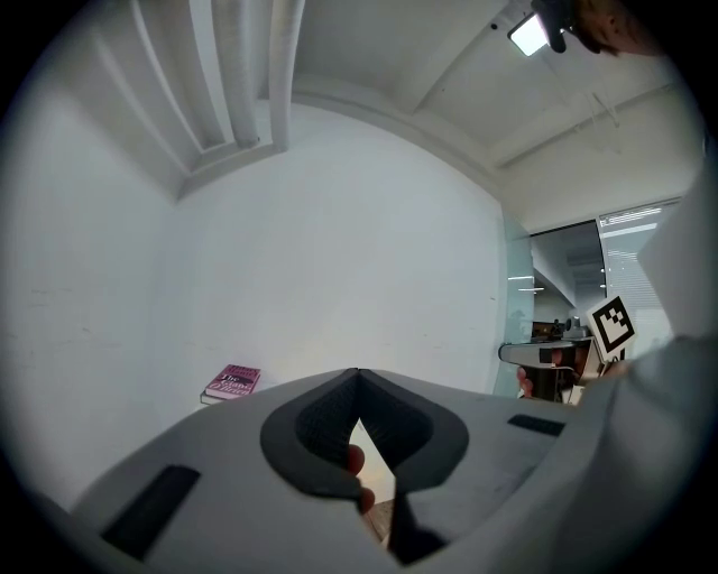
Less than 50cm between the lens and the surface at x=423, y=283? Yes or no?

no

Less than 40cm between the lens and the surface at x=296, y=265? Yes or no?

no

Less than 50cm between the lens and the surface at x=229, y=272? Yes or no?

no

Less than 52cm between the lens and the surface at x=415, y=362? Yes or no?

no

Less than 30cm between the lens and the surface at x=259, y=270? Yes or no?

no

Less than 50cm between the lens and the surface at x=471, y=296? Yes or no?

no

